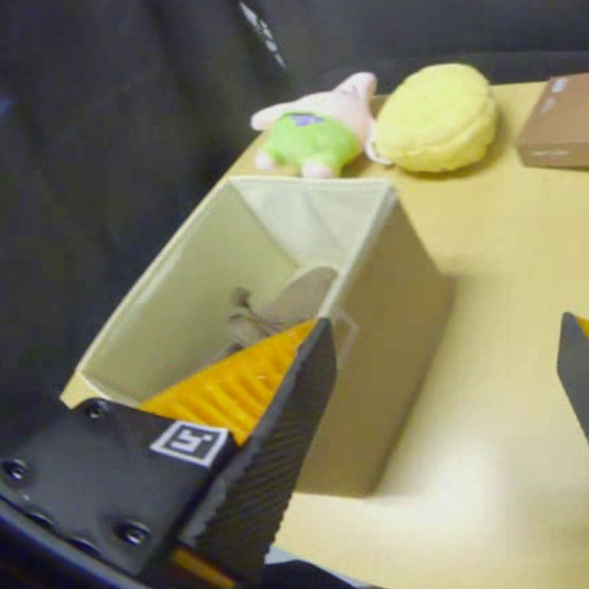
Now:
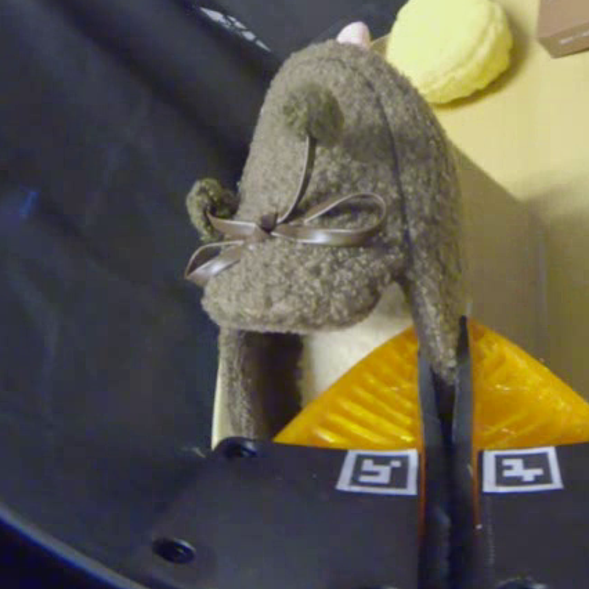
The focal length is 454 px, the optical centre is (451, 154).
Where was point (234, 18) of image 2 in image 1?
[265, 26]
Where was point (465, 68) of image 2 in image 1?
[441, 147]
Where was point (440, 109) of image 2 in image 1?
[404, 174]
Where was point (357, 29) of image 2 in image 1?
[366, 79]
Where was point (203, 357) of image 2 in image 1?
[98, 309]
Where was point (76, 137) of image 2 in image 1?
[81, 71]
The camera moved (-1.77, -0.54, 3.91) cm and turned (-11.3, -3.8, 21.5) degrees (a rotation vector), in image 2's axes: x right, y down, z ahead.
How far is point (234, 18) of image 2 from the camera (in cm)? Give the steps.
In image 1: (265, 26)
Lens distortion: too large to triangulate
Estimated depth ≈ 91.4 cm
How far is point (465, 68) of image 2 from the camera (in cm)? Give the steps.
In image 1: (441, 147)
Lens distortion: too large to triangulate
Estimated depth ≈ 49.1 cm
